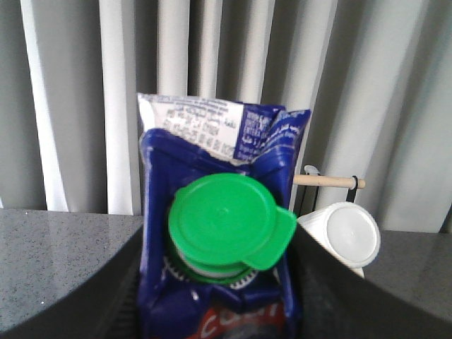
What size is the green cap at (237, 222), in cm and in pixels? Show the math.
True span ~ 3.1 cm
Endpoints: (169, 234), (292, 214)
Span in pixels = sqrt((292 - 169)**2 + (234 - 214)**2) = 125 px
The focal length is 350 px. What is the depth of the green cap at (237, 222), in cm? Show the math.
Distance = focal length * true span / span in pixels = 350 * 3.1 / 125 = 8.7 cm
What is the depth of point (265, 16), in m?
0.469
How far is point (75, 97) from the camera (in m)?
0.552
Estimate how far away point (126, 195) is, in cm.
61.5
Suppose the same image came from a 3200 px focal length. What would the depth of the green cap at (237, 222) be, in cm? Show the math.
Distance = focal length * true span / span in pixels = 3200 * 3.1 / 125 = 79.4 cm
